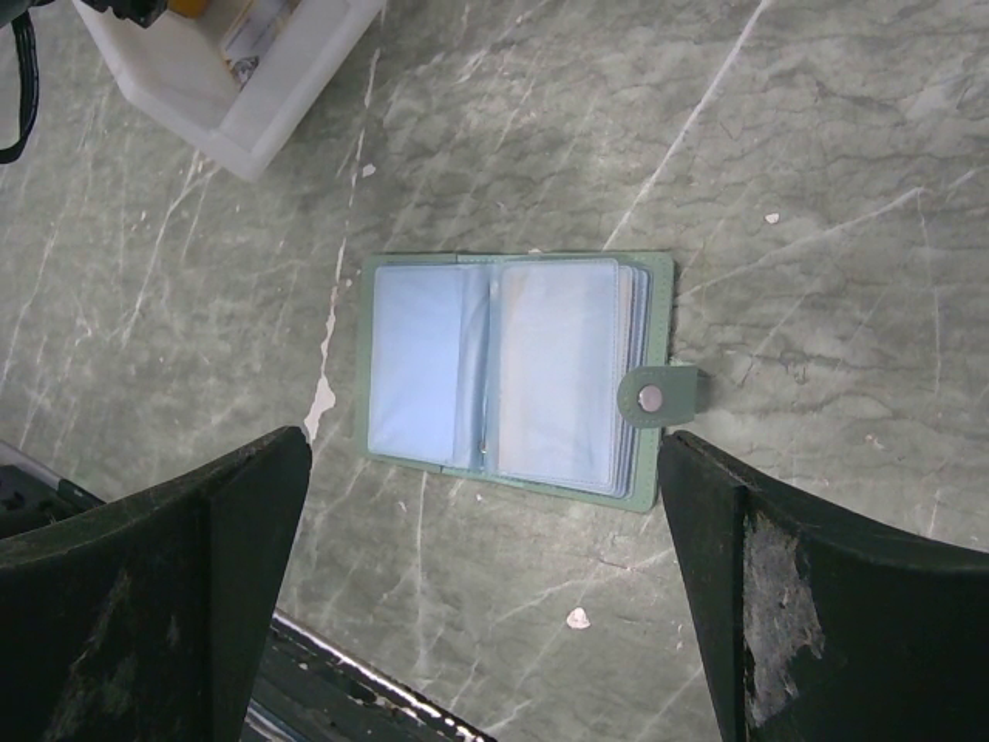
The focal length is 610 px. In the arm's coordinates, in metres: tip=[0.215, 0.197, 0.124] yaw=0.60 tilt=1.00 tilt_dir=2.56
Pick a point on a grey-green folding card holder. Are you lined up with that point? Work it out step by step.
Grey-green folding card holder: at (657, 393)
Spot straight below the gripper: (623, 414)
Error right in the picture ~ 0.012 m
Error up in the picture ~ 0.009 m
Picture right, in the arm's axes = (cos(yaw), sin(yaw)) = (cos(0.60), sin(0.60)) = (0.825, 0.565)
Picture up, in the arm's axes = (-sin(yaw), cos(yaw)) = (-0.565, 0.825)
Move = error right * picture right + error up * picture up = 0.012 * (0.825, 0.565) + 0.009 * (-0.565, 0.825) = (0.005, 0.014) m
New position = tip + move = (0.215, 0.197) + (0.005, 0.014) = (0.220, 0.211) m
Length of the move = sqrt(0.005**2 + 0.014**2) = 0.015 m
Lined up (within 0.02 m)? 0.015 < 0.02, so yes
